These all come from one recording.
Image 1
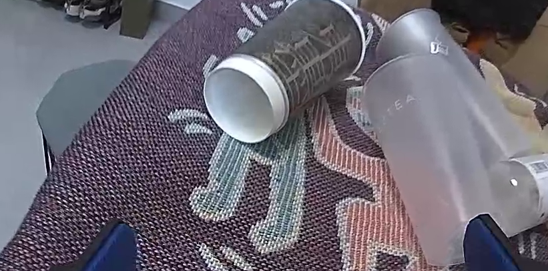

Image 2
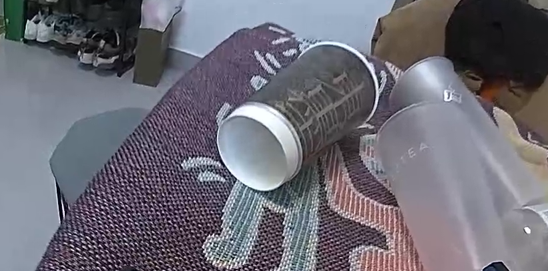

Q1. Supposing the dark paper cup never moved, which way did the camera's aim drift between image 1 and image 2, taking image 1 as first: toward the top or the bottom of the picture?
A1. The top.

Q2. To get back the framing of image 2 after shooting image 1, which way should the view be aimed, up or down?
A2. Up.

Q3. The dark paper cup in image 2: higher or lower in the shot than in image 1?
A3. Lower.

